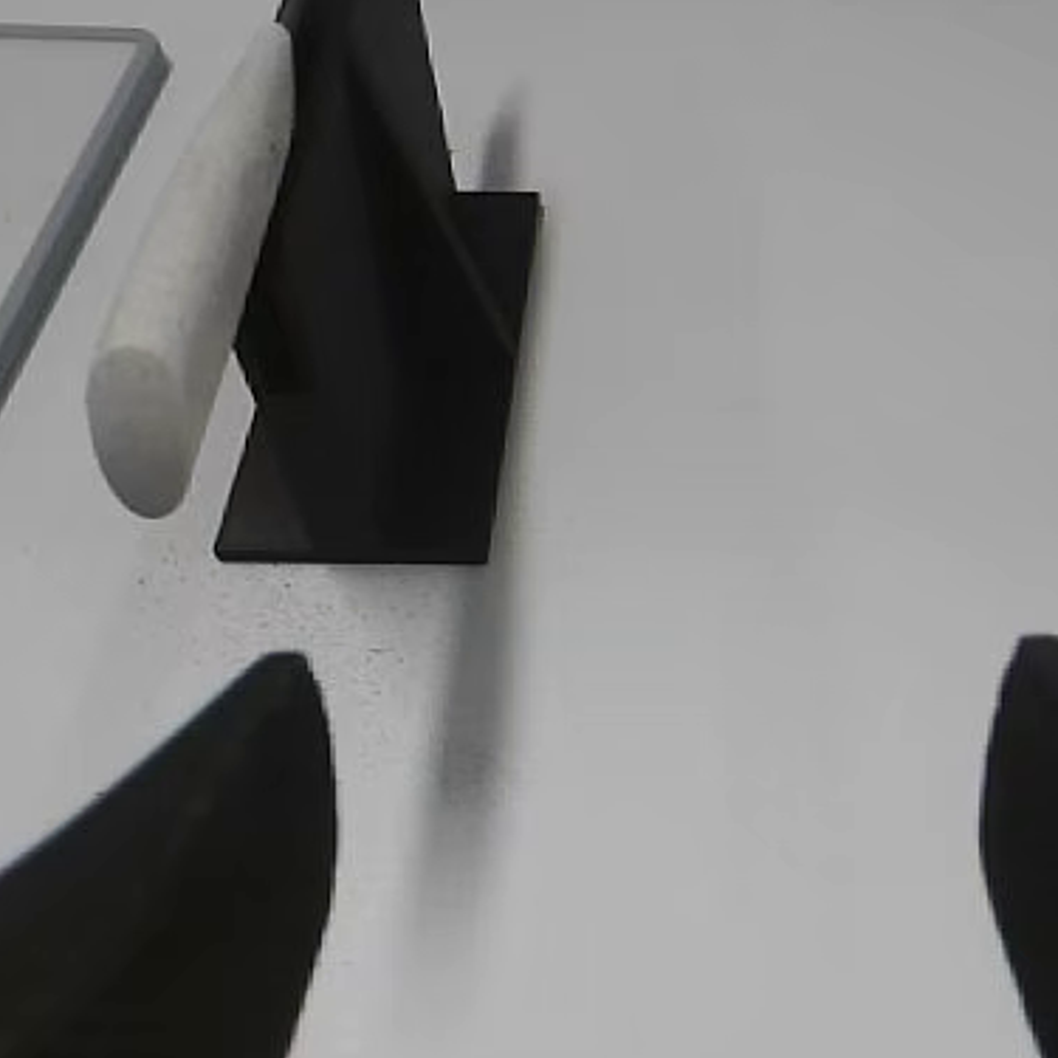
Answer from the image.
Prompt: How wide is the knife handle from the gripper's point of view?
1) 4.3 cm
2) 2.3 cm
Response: 2) 2.3 cm

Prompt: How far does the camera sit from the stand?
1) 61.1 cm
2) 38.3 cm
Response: 2) 38.3 cm

